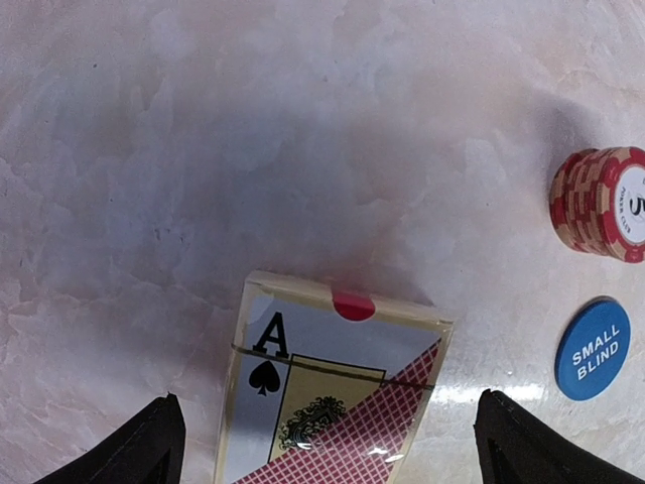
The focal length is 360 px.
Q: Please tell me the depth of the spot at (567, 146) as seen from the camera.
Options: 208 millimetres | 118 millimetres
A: 118 millimetres
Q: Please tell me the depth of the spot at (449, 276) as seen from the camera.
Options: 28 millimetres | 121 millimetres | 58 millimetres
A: 121 millimetres
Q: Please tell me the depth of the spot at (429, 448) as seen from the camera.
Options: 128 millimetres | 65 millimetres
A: 128 millimetres
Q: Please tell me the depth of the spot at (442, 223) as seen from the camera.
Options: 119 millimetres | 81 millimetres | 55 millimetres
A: 119 millimetres
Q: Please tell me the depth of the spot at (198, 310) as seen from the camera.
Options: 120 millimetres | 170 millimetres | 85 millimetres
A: 120 millimetres
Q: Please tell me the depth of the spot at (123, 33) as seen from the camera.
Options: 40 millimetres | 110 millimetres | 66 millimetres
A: 110 millimetres
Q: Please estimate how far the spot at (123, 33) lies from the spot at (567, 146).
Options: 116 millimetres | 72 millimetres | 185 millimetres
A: 185 millimetres
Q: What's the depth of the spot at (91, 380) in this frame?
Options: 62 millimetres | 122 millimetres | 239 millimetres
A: 122 millimetres
